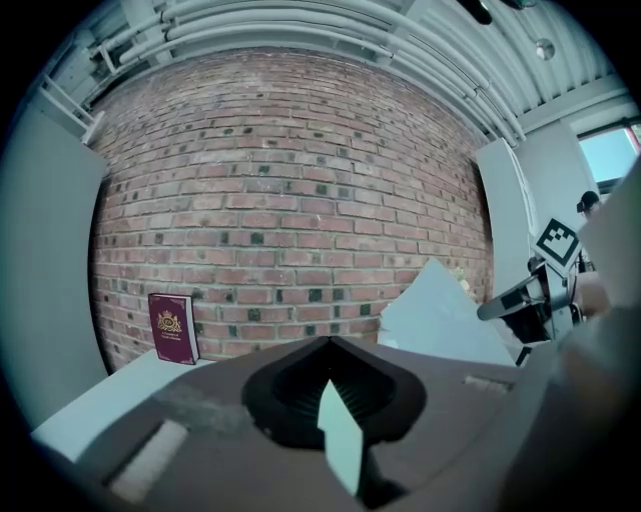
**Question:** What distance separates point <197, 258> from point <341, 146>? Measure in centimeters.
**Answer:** Around 63.7 cm.

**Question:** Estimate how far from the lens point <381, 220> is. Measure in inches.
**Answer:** About 20.6 in.

